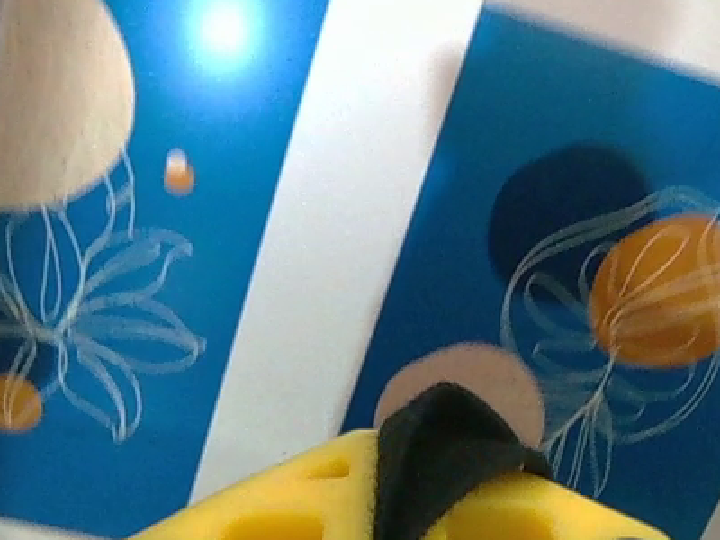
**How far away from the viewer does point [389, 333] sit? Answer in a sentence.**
I'd estimate 680 millimeters.

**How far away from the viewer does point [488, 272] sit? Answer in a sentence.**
I'd estimate 662 millimeters.

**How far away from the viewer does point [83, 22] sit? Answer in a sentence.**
I'd estimate 569 millimeters.

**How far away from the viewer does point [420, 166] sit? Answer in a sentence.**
I'd estimate 624 millimeters.

